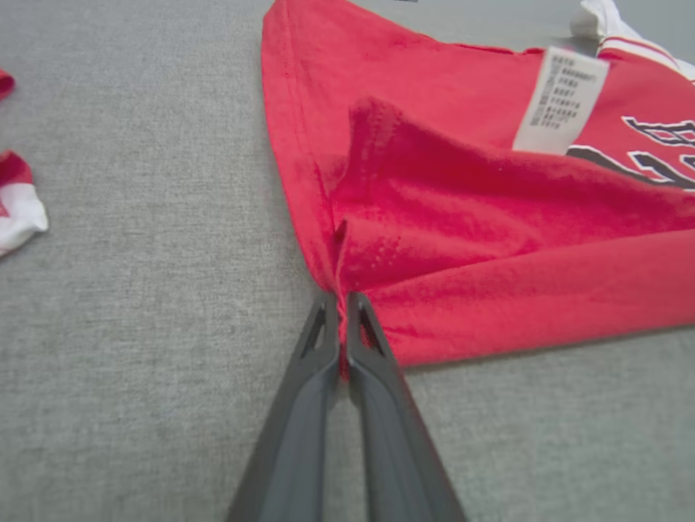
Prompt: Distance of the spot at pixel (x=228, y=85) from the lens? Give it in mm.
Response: 179mm.

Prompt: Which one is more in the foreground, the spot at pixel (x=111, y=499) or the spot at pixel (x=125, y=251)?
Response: The spot at pixel (x=111, y=499).

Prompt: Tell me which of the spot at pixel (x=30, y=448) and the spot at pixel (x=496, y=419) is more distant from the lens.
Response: The spot at pixel (x=496, y=419).

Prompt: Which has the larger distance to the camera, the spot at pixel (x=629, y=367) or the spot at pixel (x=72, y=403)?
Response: The spot at pixel (x=629, y=367).

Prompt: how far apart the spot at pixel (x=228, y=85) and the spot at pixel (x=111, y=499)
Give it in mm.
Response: 175mm.

